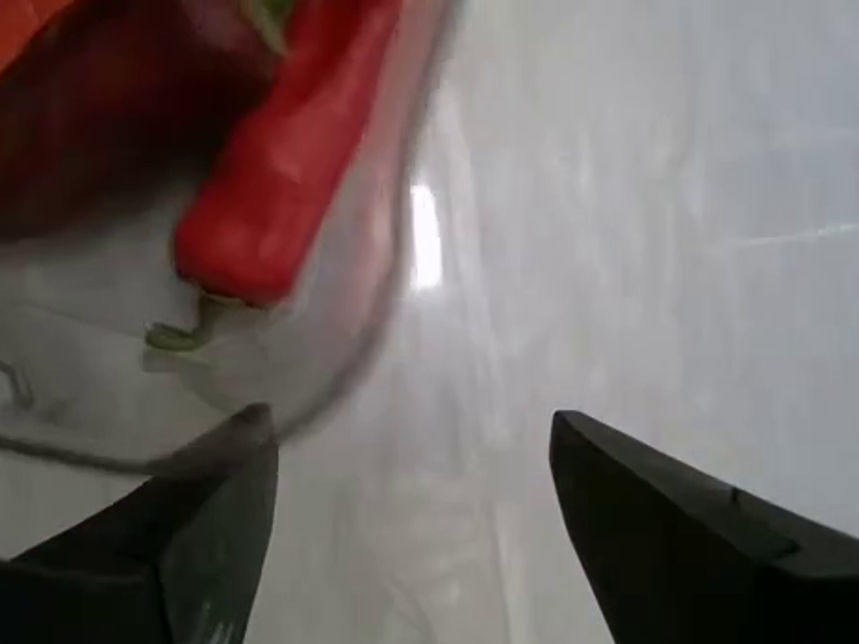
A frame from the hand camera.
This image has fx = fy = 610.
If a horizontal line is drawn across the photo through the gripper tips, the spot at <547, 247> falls above it.
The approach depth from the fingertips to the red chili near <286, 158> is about 2.5 inches.
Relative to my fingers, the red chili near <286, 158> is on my left.
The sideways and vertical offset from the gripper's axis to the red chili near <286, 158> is 1.1 inches left and 1.8 inches up.
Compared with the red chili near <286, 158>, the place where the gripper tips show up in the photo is lower.
